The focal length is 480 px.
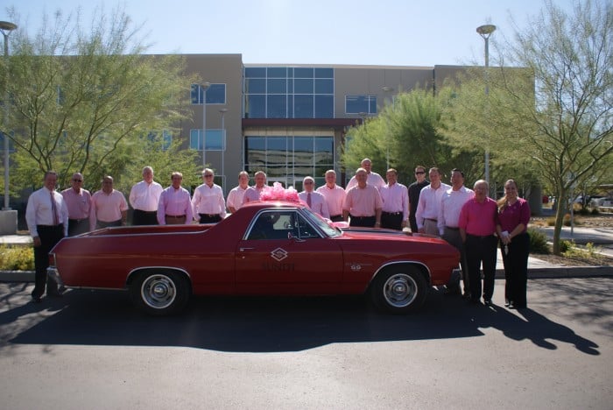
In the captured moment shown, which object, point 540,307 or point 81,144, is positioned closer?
point 540,307

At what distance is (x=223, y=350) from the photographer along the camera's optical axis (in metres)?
4.79

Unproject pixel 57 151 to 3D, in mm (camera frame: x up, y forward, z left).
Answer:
(1363, 12172, 6305)

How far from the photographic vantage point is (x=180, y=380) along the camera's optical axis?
4.04 meters

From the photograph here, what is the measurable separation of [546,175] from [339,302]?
27.3 ft

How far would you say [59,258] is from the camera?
5.94 metres

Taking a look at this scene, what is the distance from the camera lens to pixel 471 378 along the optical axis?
4.07 m

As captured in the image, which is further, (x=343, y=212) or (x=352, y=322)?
(x=343, y=212)

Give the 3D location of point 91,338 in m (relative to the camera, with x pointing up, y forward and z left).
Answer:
(-1.44, 5.19, 2.32)

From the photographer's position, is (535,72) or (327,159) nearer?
(535,72)

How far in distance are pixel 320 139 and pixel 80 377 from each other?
106 ft

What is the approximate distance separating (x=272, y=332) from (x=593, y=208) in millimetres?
34243

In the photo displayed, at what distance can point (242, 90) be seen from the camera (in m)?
34.4

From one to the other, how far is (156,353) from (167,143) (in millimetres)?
15468

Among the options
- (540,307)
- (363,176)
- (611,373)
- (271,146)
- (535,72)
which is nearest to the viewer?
(611,373)

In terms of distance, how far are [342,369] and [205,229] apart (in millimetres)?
2788

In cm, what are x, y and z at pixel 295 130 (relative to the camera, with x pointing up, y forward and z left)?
(546, 3509, 80)

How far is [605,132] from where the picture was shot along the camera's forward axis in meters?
10.4

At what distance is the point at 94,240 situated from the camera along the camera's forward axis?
5965 millimetres

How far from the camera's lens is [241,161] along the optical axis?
34.2 m

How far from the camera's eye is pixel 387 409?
350 centimetres

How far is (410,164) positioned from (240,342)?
16482 mm

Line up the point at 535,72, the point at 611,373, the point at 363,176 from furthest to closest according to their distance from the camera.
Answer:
1. the point at 535,72
2. the point at 363,176
3. the point at 611,373
